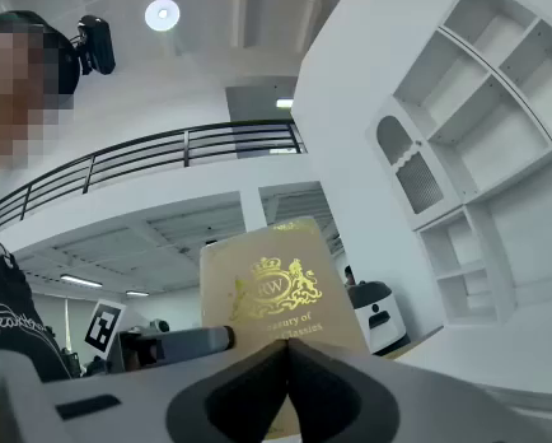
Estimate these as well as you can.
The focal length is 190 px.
**How much is the distance from the surface at column 118, row 182 to the surface at column 239, row 252?**
about 2.82 m

**How much is the distance from the surface at column 185, row 252 to the surface at column 215, row 297?**
about 3.66 m

**How much is the distance from the surface at column 341, row 115 to the surface at column 321, row 120?**
about 0.40 m

**What's the distance from my viewpoint to the surface at column 185, row 252?**
about 3.44 m

